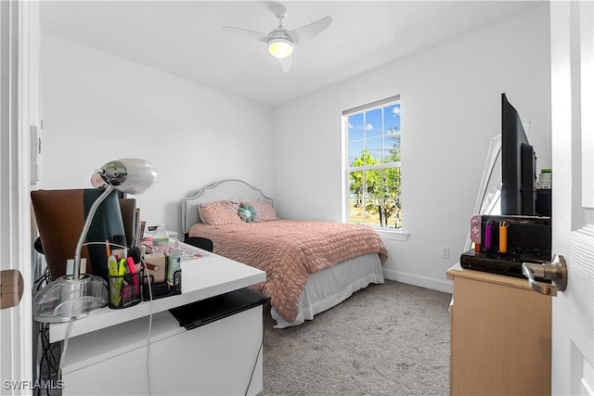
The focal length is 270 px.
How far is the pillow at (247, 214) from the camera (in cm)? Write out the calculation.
Edge pixels: (246, 203), (246, 222)
Real size ≈ 28.0 cm
Size in the image = 222 - 203 = 19 px
Depth = focal length · real size / size in the image = 270 · 28.0 / 19 = 397.9 cm
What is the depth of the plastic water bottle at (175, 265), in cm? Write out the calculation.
Edge pixels: (175, 239), (173, 285)
Real size ≈ 16.1 cm
Size in the image = √((175 - 173)² + (285 - 239)²) = 46 px
Depth = focal length · real size / size in the image = 270 · 16.1 / 46 = 94.5 cm
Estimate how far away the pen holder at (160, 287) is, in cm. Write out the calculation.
Edge pixels: (142, 288), (181, 282)
Real size ≈ 13.4 cm
Size in the image = √((181 - 142)² + (288 - 282)²) = 39 px
Depth = focal length · real size / size in the image = 270 · 13.4 / 39 = 92.8 cm
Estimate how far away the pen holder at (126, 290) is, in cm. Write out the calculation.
Edge pixels: (125, 274), (124, 308)
Real size ≈ 10.6 cm
Size in the image = √((125 - 124)² + (308 - 274)²) = 34 px
Depth = focal length · real size / size in the image = 270 · 10.6 / 34 = 84.2 cm
